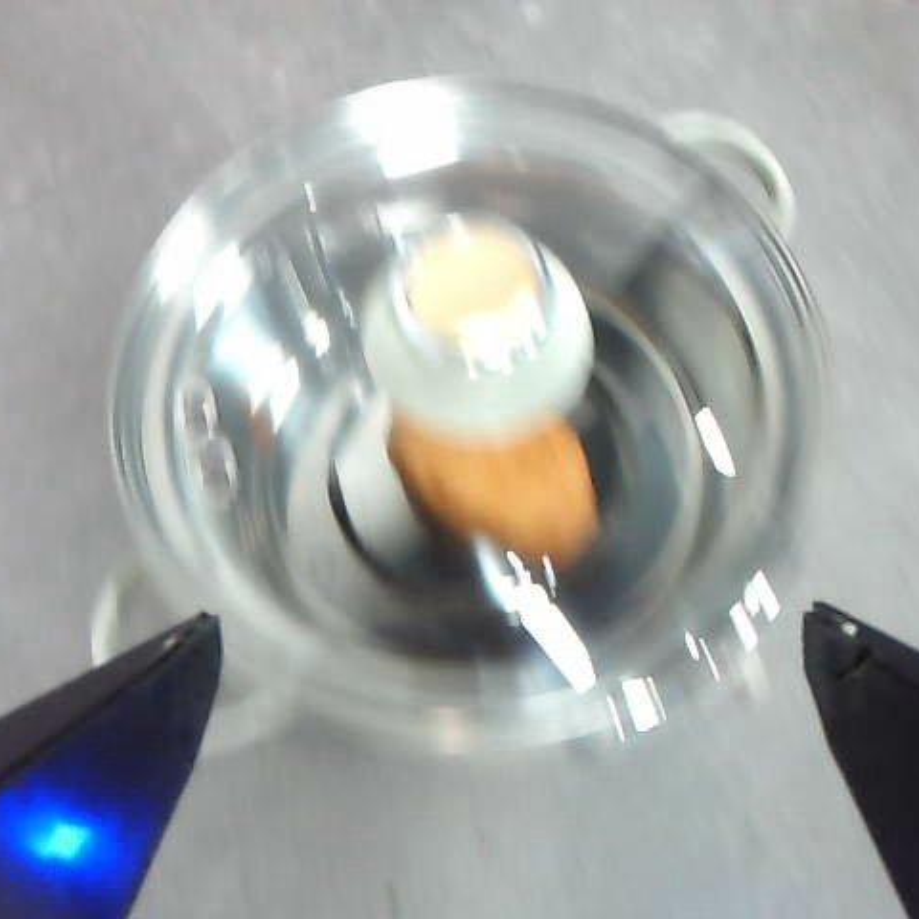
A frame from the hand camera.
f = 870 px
Query: Side offset from my fingertips to the potato at x=496, y=485, in centimeters?
Result: Left 0.7cm.
Query: How far in front of the end effector tip, along its axis, is the potato at x=496, y=485?
A) 28.7cm
B) 19.8cm
Result: B) 19.8cm
